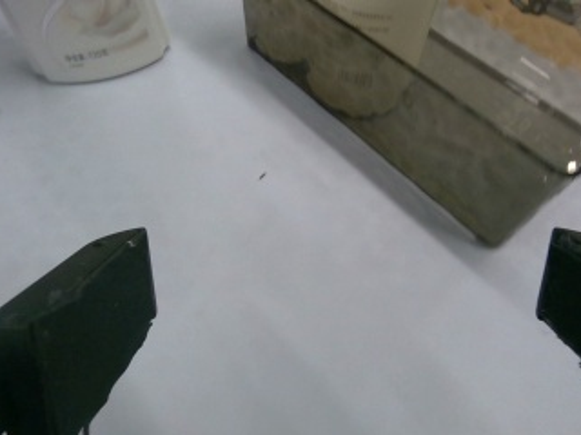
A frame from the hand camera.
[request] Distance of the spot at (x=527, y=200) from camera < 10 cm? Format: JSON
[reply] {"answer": false}
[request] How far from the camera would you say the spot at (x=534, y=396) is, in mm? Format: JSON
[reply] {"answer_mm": 193}
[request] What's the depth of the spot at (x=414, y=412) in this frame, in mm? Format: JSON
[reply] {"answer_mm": 190}
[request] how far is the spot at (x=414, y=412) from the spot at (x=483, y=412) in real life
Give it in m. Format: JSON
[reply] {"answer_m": 0.03}
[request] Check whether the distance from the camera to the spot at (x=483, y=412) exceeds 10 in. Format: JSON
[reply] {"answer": false}
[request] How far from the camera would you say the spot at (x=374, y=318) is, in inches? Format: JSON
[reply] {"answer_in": 8}
